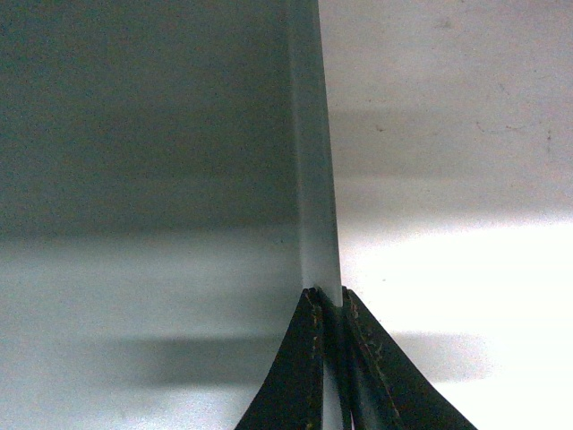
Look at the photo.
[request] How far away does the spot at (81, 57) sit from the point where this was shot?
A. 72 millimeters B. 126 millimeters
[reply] B. 126 millimeters
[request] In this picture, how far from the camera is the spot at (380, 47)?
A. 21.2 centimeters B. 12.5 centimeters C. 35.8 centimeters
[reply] B. 12.5 centimeters
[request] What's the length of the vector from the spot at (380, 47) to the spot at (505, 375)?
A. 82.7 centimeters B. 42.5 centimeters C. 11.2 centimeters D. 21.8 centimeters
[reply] C. 11.2 centimeters
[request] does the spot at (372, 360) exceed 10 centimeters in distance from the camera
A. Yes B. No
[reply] B. No
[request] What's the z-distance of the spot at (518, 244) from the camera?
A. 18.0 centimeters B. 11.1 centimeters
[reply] B. 11.1 centimeters
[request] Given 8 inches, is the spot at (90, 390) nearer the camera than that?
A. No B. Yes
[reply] B. Yes
